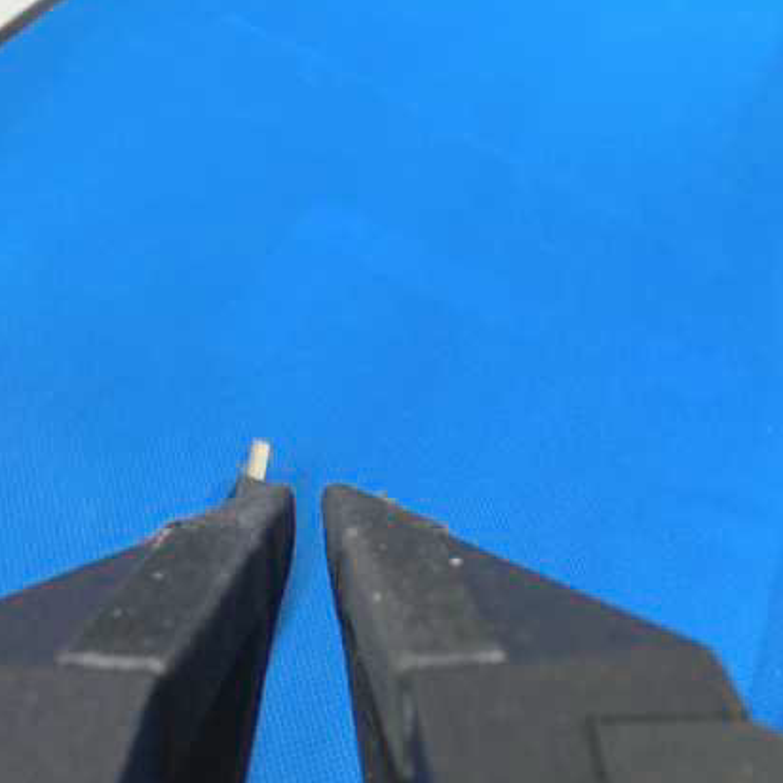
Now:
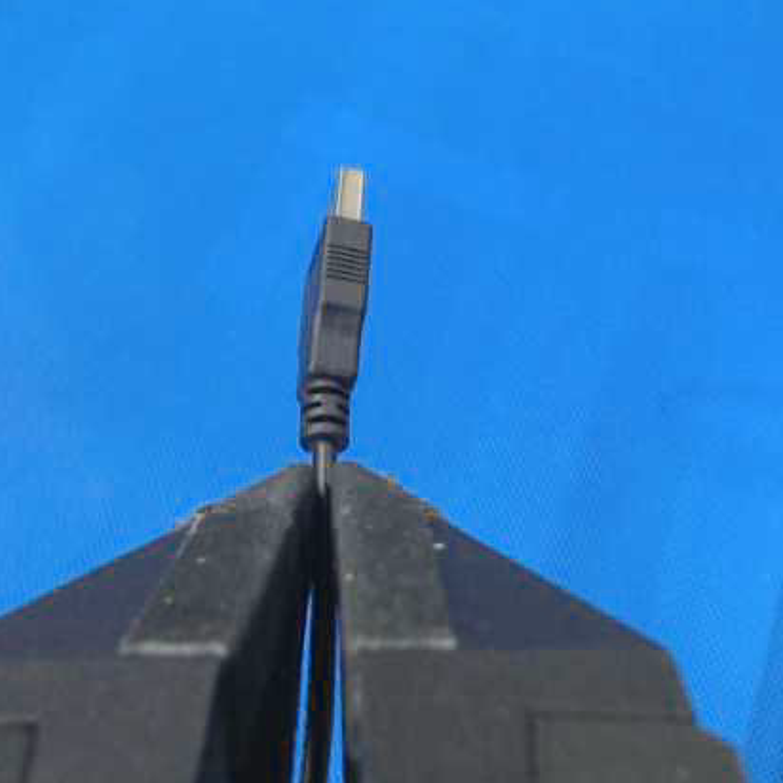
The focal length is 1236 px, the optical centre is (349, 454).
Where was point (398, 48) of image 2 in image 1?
[405, 169]
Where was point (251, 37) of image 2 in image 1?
[270, 142]
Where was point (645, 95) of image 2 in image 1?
[629, 237]
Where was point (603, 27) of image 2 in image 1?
[593, 177]
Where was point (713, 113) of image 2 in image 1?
[691, 259]
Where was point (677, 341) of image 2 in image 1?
[655, 447]
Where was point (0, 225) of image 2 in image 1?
[15, 268]
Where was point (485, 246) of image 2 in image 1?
[477, 343]
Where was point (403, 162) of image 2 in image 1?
[405, 263]
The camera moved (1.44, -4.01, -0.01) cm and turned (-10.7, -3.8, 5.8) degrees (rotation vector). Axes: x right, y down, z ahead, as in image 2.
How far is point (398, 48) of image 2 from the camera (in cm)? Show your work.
In image 1: (405, 169)
Lens distortion: small
Without the rotation = (405, 169) rotated by (10.7, 3.8, -5.8) degrees = (450, -99)
Parallax in y = -99 - 48 = -147 px
Pixels from centre = -99 - 454 = -553 px
Depth = (focal length × move down - pixels from centre × move ahead) / parallax = (1236 × (-4.01) - (-553) × (-0.01)) / (-147) = (-4956.36 - 5.53) / (-147) = -4961.89 / (-147) = 33.8 cm
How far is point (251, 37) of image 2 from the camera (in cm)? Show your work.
In image 1: (270, 142)
Lens distortion: small
Without the rotation = (270, 142) rotated by (10.7, 3.8, -5.8) degrees = (304, -111)
Parallax in y = -111 - 37 = -148 px
Pixels from centre = -111 - 454 = -565 px
Depth = (focal length × move down - pixels from centre × move ahead) / parallax = (1236 × (-4.01) - (-565) × (-0.01)) / (-148) = (-4956.36 - 5.65) / (-148) = -4962.01 / (-148) = 33.5 cm
